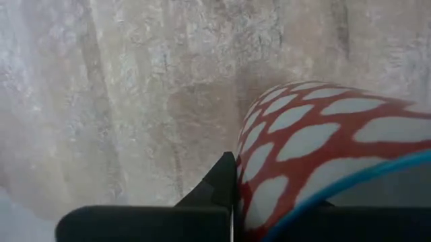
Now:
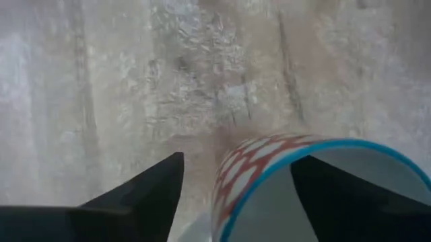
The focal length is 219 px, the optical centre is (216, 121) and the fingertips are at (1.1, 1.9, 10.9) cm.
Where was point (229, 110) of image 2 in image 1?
[252, 50]
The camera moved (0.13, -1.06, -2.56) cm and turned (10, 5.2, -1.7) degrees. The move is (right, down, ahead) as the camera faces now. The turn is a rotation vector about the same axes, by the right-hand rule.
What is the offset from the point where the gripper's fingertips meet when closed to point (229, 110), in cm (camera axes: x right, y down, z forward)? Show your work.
In image 1: (252, 50)
Lens distortion: small
Without the rotation = (252, 50) rotated by (-10, -5.2, 1.7) degrees = (232, 92)
Parallax in y = 92 - 110 = -18 px
Pixels from centre = 92 - 121 = -29 px
Depth = (focal length * move down - pixels from centre * move ahead) / parallax = (219 * (-1.06) - (-29) * (-2.56)) / (-18) = (-232.14 - 74.24) / (-18) = -306.38 / (-18) = 17.0 cm
Right of the camera = (x - centre x) * depth / focal length = (229 - 216) * 17.0 / 219 = 1.0 cm
Down from the camera = (y - centre y) * depth / focal length = (110 - 121) * 17.0 / 219 = -0.9 cm
From the fingertips = (right, down, depth) - fingertips = (1.0, -0.9, 17.0) - (1.1, 1.9, 10.9) = (-0.1, -2.8, 6.1) cm
Between the fingers? no
